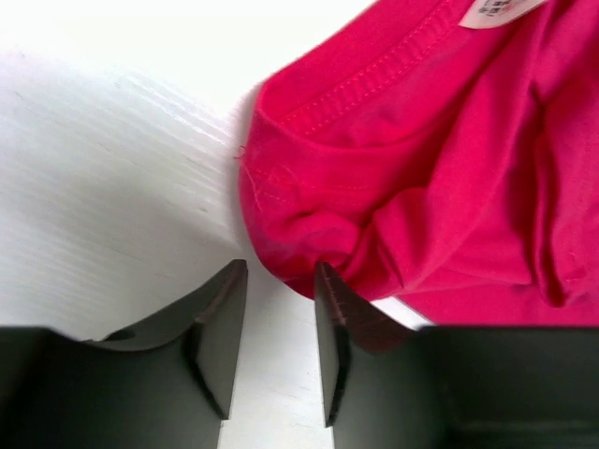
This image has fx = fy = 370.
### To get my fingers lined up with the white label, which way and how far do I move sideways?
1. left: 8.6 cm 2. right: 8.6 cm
2. right: 8.6 cm

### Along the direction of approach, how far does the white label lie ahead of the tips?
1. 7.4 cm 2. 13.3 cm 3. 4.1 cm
1. 7.4 cm

